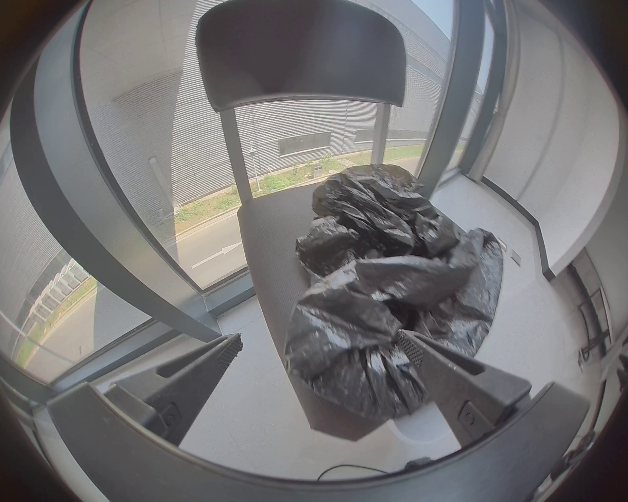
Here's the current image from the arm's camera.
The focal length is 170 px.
range to the spot at pixel <211, 256>: 20.2 inches
more remote of the spot at pixel <208, 231> and the spot at pixel <202, 189>: the spot at pixel <208, 231>
depth to the spot at pixel <183, 273>: 17.6 inches
